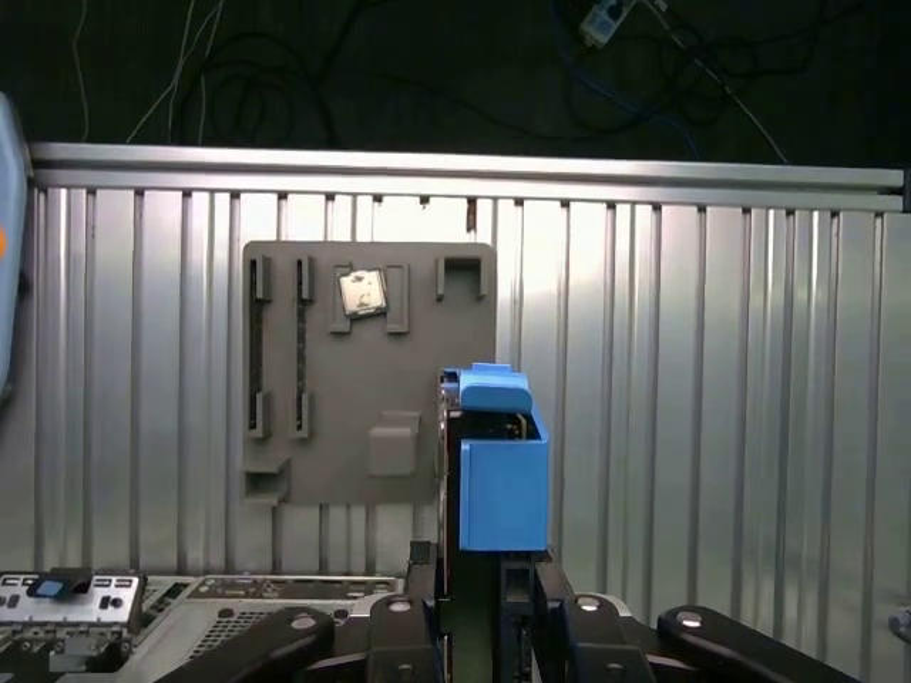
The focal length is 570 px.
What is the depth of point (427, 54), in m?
1.288
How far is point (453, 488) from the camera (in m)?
0.128
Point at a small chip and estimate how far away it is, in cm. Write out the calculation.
Location: (362, 285)
Edge pixels: (341, 297), (385, 289)
Apparent span = √((385 - 341)² + (297 - 289)²) = 45 px
Actual span ≈ 3.6 cm
Distance = focal length × actual span / apparent span = 570 × 3.6 / 45 = 45.6 cm
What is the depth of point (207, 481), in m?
0.472
